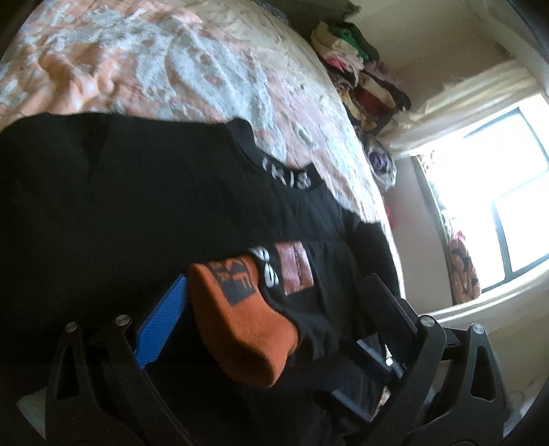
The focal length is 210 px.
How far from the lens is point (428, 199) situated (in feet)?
4.66

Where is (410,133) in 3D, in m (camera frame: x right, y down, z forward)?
(1.096, -0.688, 1.344)

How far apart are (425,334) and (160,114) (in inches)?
8.85

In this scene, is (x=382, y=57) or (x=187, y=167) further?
(x=382, y=57)

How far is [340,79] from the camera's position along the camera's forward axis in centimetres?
120.1

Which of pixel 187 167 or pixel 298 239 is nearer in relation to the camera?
pixel 187 167

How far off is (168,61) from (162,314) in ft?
0.83

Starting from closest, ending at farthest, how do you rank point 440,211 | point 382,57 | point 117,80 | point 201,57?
1. point 117,80
2. point 201,57
3. point 440,211
4. point 382,57

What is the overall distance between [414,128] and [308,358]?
1.83m

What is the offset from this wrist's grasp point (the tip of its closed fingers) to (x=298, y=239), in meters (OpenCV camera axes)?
(0.024, -0.014, 0.077)

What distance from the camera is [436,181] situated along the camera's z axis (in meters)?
1.50

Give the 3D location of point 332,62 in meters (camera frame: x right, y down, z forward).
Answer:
(0.406, -1.088, 1.139)

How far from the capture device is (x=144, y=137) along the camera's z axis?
0.12 meters

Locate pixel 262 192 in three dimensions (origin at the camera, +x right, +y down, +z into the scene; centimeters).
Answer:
(-1.0, -2.4, 18.8)

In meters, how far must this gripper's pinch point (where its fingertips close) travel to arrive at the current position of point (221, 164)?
0.09

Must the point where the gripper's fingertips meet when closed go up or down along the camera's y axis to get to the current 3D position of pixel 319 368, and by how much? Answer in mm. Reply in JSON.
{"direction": "down", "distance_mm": 111}

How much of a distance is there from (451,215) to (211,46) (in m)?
2.04

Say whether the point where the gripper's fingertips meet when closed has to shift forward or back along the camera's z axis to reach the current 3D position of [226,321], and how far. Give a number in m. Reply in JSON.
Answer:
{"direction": "back", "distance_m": 0.034}

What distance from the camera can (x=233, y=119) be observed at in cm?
18.5

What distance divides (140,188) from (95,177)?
0.03 m

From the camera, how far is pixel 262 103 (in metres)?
0.28

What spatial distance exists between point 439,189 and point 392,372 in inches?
76.67

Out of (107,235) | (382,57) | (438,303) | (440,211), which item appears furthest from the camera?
(382,57)

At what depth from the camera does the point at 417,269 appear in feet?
4.56

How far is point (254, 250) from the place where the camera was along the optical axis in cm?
15.8

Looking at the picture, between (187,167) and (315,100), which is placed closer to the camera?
(187,167)

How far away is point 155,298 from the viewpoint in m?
0.08
